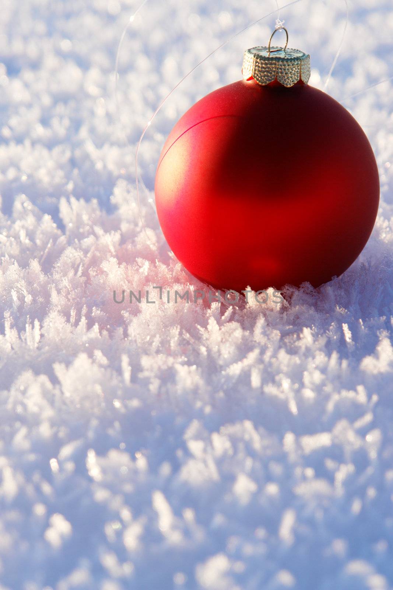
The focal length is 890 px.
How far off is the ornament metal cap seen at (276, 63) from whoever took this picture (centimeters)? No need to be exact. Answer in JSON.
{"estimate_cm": 24}

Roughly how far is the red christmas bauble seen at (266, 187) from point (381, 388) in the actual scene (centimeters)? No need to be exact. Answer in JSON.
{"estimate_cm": 6}

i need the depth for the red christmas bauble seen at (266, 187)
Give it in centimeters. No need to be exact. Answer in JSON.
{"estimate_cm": 23}

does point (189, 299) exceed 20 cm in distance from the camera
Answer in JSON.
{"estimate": true}

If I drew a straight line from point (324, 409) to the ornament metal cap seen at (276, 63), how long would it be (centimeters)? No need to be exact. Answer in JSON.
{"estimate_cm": 9}

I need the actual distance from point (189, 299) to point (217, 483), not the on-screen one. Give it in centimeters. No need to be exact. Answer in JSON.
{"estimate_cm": 7}

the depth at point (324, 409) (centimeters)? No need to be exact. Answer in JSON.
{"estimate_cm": 23}

